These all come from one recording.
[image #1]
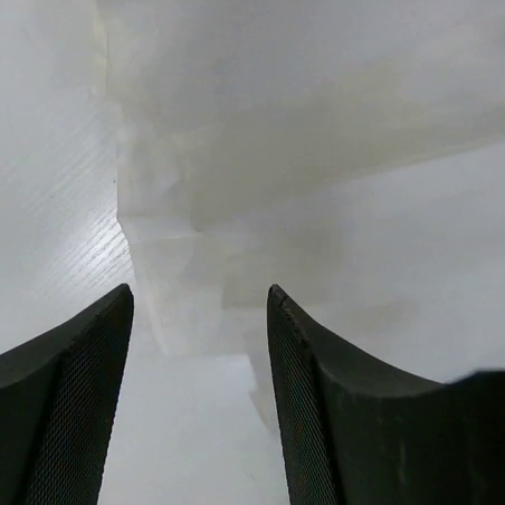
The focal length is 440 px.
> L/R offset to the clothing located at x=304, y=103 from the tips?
5.0 cm to the right
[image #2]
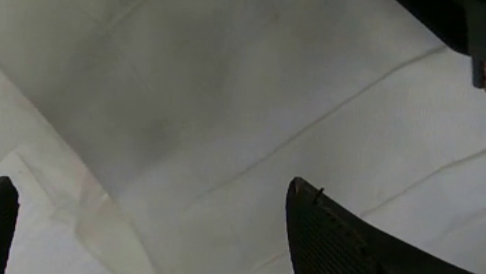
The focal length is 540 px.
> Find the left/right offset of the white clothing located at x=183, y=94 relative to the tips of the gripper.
1.2 cm to the right
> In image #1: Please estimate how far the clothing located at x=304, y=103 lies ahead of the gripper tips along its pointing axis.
11.1 cm
